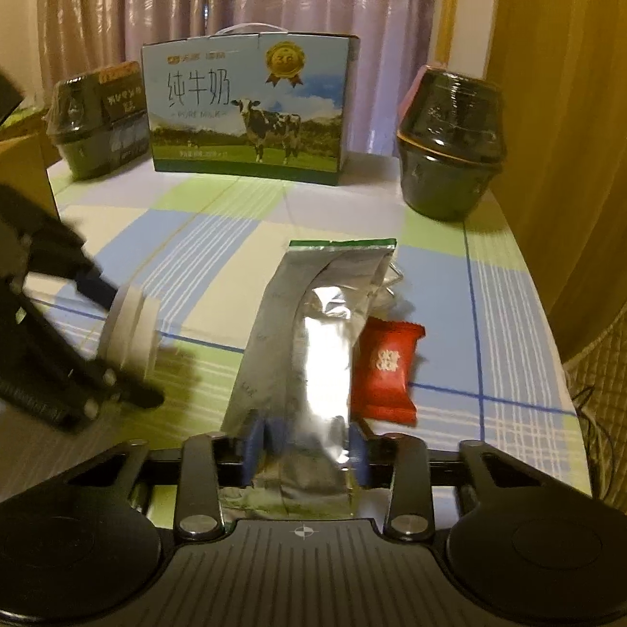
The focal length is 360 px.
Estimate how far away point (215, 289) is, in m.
0.289
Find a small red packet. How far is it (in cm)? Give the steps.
Location: (386, 342)
Endpoints: (381, 420), (392, 320)
Size in pixels = √((392 - 381)² + (420 - 320)²) = 101 px
Physical size ≈ 6.4 cm
Distance from the camera = focal length · physical size / size in pixels = 360 · 6.4 / 101 = 22.8 cm
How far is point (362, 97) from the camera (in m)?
1.087
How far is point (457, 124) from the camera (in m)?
0.300
